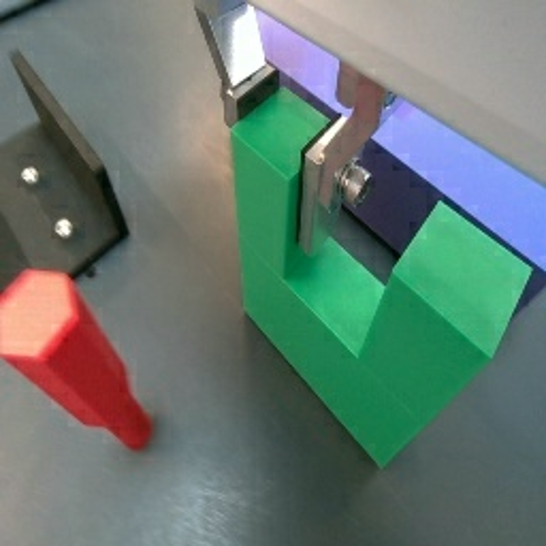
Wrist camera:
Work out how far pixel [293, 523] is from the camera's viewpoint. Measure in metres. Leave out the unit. 0.159
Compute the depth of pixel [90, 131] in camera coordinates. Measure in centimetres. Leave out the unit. 27.0
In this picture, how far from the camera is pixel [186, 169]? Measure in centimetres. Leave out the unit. 25.5
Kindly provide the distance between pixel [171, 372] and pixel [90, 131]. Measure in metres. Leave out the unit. 0.178
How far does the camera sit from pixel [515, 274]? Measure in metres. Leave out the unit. 0.098
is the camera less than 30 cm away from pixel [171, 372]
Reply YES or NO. YES
